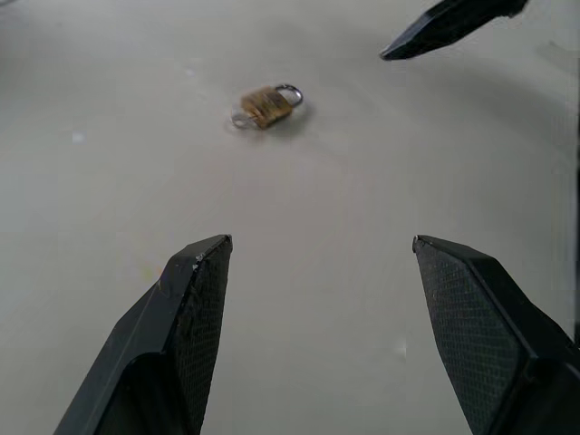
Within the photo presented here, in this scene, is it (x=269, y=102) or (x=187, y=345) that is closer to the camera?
(x=187, y=345)

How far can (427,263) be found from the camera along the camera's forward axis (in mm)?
95

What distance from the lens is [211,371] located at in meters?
0.076

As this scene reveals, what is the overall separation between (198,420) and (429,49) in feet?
0.666

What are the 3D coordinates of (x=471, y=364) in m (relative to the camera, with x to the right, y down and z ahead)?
(0.036, 0.029, 0.071)

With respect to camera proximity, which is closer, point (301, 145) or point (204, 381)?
point (204, 381)

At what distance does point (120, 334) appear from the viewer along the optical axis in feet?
0.206

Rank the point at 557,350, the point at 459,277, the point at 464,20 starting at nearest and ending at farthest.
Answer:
the point at 557,350 → the point at 459,277 → the point at 464,20

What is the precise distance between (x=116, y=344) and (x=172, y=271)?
18 mm

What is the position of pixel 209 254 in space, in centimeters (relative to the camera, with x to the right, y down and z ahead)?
(-1.8, 0.8, 7.9)

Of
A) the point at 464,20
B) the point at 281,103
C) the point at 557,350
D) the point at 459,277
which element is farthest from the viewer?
the point at 281,103

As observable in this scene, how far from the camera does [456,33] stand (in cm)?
18.5

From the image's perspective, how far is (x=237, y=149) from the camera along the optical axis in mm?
208

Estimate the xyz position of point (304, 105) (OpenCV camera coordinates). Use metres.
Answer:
(0.009, -0.075, 0.236)

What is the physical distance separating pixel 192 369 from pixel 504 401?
2.20 inches

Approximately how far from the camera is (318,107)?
0.238 meters

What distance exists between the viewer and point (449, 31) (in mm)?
183

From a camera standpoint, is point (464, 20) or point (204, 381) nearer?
point (204, 381)

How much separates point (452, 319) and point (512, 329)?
1.9cm

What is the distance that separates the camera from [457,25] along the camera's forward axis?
0.181 meters

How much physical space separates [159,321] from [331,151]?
174mm

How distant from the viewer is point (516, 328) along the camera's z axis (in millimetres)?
61
